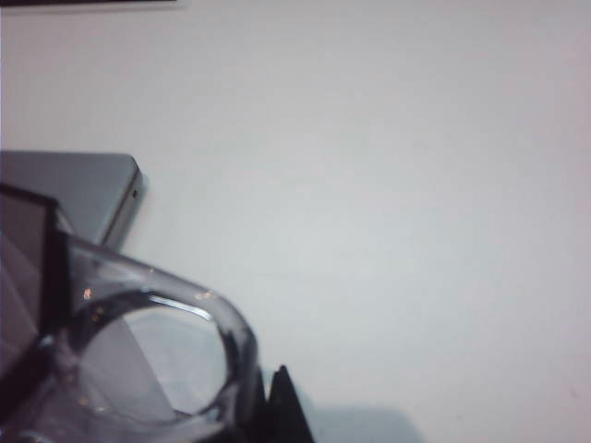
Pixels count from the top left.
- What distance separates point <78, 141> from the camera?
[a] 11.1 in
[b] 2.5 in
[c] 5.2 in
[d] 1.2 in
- [a]
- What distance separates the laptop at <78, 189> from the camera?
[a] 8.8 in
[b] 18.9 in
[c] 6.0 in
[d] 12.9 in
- [a]
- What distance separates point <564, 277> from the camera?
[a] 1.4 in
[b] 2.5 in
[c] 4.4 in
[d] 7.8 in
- [d]
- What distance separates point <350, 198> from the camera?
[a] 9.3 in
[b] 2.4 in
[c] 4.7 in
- [a]
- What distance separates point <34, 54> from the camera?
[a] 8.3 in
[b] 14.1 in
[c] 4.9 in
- [b]
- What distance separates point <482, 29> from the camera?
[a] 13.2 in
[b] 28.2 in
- [a]
